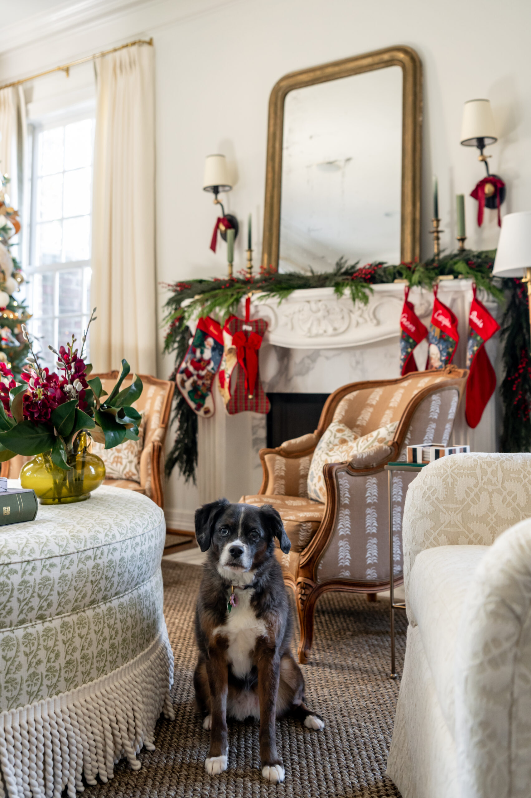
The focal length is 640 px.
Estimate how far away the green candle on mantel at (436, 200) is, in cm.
345.5
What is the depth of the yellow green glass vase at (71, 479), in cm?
183.2
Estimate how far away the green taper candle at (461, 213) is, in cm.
336.1
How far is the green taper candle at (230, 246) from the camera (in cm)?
414.1
